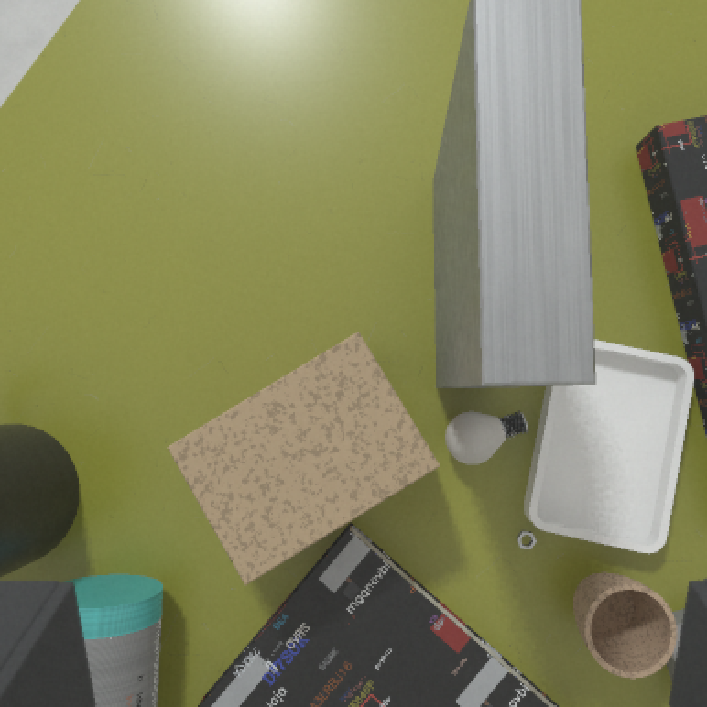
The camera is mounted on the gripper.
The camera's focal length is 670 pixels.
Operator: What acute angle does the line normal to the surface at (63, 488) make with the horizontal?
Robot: 0°
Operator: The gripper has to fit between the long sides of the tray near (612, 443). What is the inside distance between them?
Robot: 7.0 centimetres
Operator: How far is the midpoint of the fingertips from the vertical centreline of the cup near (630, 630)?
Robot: 15.7 centimetres
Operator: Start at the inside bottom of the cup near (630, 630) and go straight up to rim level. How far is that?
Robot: 4.0 centimetres
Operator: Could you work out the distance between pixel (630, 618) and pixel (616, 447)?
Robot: 9.7 centimetres
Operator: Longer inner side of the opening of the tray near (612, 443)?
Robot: 10.4 centimetres
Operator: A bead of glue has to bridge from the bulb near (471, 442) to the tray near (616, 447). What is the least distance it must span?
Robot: 0.9 centimetres
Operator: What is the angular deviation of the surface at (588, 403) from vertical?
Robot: 90°
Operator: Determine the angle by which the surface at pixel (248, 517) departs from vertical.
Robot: 90°
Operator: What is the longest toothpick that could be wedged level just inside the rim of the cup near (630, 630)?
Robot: 4.1 centimetres
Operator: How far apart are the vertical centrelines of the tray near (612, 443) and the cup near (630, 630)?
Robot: 9.4 centimetres
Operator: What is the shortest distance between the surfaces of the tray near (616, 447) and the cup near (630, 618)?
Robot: 1.4 centimetres
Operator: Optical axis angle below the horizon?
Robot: 85°
